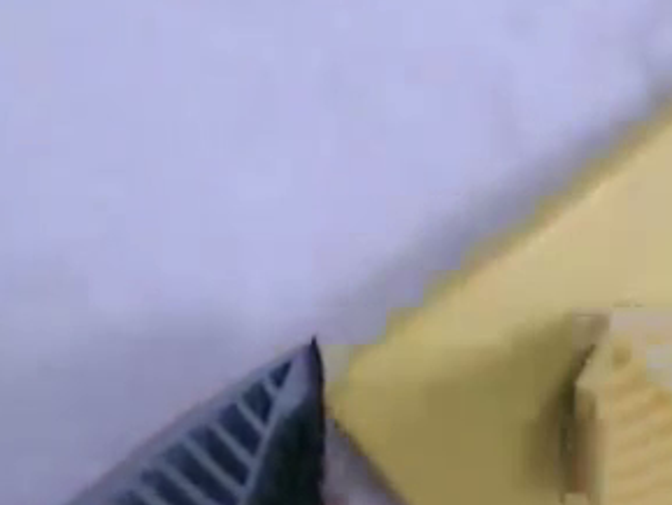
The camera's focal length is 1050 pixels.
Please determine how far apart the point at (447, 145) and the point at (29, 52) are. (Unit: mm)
52 mm

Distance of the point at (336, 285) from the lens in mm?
130 mm

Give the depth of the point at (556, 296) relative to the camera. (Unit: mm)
122 mm

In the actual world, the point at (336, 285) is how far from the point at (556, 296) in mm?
27 mm

